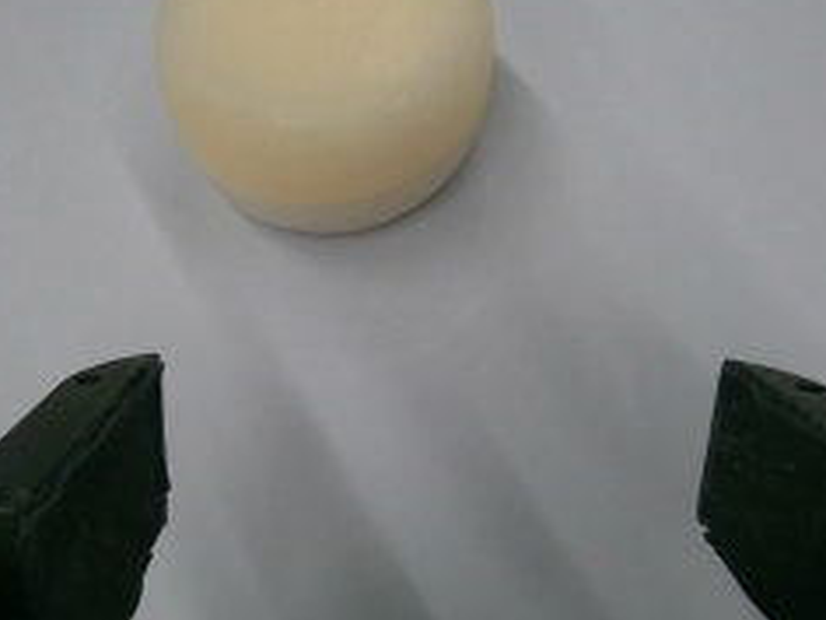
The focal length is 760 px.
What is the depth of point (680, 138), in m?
0.16
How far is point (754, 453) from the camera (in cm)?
8.3
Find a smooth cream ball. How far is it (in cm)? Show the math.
Location: (327, 19)
Endpoints: (162, 77), (488, 77)
Size in the image = 488 - 162 = 326 px
Physical size ≈ 6.0 cm
Depth = focal length * physical size / size in the image = 760 * 6.0 / 326 = 14.0 cm
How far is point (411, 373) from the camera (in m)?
0.14
